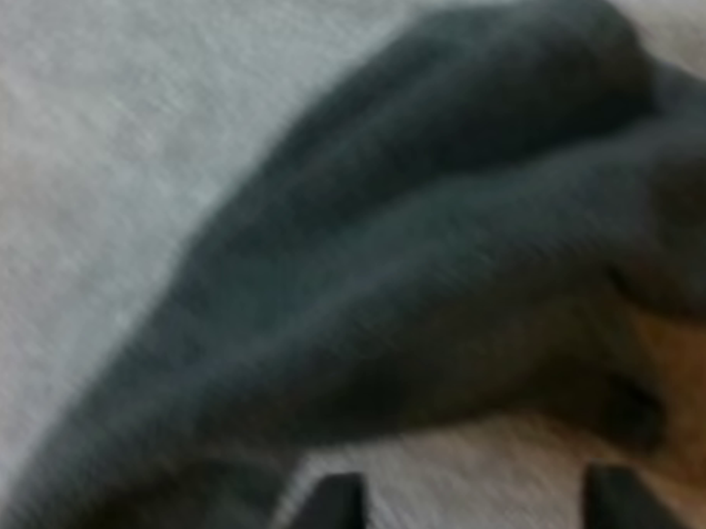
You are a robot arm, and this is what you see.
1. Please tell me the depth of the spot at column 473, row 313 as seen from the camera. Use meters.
around 0.178 m
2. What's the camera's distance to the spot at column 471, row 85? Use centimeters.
around 19.8 cm
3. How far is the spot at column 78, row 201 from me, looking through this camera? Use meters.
around 0.320 m
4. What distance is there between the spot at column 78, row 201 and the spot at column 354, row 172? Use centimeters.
around 15.3 cm
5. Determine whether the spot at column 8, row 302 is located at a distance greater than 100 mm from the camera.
yes
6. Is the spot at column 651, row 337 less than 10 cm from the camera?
no
